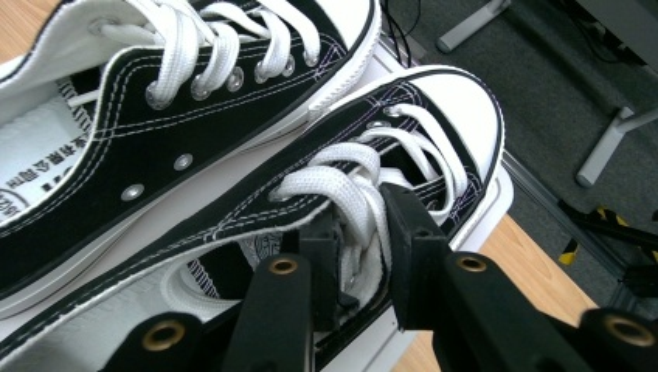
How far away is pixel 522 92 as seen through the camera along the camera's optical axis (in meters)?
1.468

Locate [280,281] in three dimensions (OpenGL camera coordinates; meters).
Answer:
(-0.009, -0.019, -0.066)

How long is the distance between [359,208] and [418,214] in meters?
0.017

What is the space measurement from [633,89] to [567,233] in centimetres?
94.8

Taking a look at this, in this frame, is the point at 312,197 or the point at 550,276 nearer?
the point at 312,197

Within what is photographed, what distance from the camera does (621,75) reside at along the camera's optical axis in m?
1.657

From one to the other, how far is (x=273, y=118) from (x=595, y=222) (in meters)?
1.505

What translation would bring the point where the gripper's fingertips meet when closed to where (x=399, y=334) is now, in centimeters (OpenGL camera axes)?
(2.8, -7.0, -6.1)

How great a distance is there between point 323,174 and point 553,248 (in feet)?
4.762

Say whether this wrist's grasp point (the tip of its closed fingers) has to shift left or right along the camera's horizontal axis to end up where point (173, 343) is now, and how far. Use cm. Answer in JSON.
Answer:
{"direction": "left", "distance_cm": 3.4}

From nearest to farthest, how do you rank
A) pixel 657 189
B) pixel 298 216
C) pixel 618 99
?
pixel 298 216
pixel 657 189
pixel 618 99

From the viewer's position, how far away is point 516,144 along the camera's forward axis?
1361mm

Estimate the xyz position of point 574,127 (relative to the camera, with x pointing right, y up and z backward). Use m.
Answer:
(1.081, 0.254, -1.467)

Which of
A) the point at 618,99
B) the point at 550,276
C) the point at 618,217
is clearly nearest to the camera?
the point at 550,276

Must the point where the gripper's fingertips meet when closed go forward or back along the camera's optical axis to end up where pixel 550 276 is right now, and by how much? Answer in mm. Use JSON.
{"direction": "forward", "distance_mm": 289}

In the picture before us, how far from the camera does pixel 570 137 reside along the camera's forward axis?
1.443 m

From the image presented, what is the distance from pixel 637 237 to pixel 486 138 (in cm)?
145.0

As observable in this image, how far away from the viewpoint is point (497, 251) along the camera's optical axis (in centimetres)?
39.4

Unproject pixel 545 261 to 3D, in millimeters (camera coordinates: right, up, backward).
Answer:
(264, -92, -407)

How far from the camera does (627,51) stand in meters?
1.655

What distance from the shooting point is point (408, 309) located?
0.261 feet

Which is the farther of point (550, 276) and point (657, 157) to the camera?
point (657, 157)

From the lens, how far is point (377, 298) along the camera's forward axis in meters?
0.102

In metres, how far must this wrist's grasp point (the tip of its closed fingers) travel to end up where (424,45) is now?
1.517

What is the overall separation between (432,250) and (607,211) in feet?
5.302

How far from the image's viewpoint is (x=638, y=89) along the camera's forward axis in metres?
1.650

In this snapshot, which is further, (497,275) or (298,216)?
(298,216)
